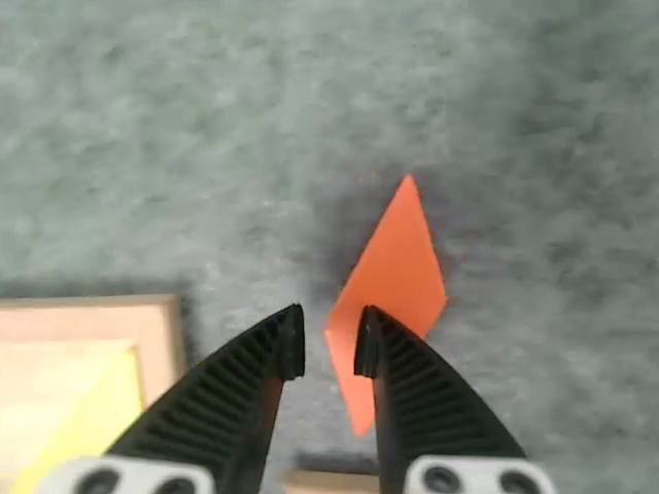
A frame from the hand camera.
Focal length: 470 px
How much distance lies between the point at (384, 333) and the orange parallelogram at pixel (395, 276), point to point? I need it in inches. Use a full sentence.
From the point at (384, 333) to the orange parallelogram at pixel (395, 276) it is 0.7 in.

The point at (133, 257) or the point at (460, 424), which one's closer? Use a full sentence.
The nearer to the camera, of the point at (460, 424) and the point at (133, 257), is the point at (460, 424).

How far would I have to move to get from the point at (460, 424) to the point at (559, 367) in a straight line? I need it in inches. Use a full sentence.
The distance from the point at (460, 424) to the point at (559, 367) is 2.4 in.

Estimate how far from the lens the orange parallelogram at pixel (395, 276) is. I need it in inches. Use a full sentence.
The depth of the orange parallelogram at pixel (395, 276) is 4.9 in.

